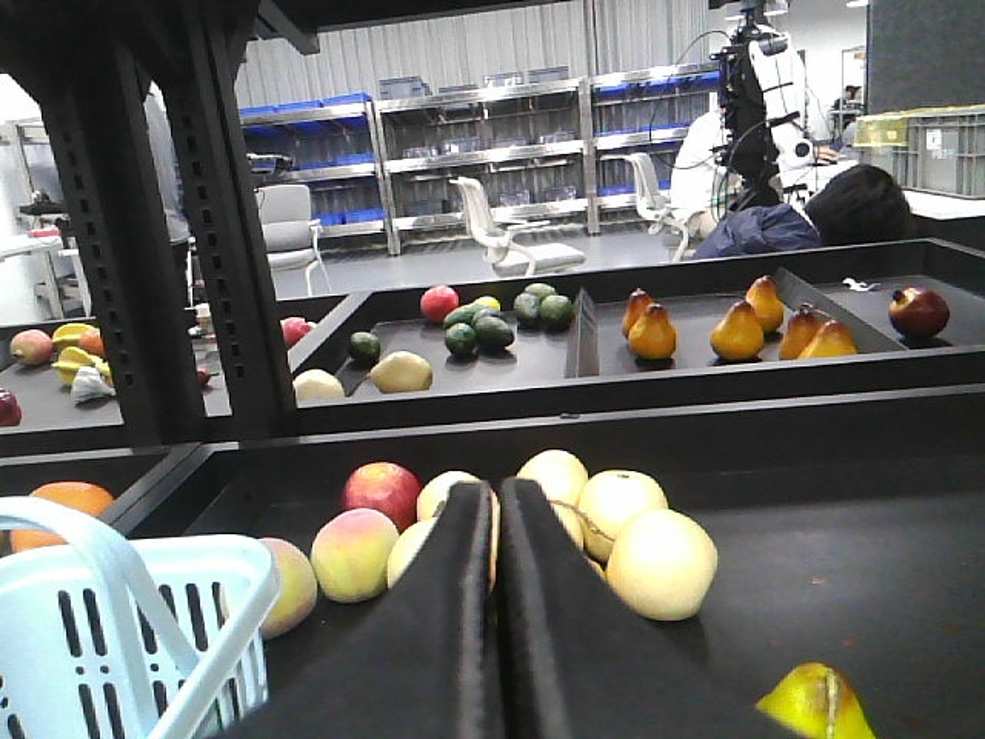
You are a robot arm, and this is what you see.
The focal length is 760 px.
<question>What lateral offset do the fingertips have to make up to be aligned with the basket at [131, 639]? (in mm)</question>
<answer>141 millimetres left, roughly.</answer>
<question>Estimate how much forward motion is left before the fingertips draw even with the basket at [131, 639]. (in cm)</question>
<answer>It's 14.3 centimetres.</answer>
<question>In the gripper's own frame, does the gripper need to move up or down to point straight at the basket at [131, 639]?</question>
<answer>It's down.</answer>
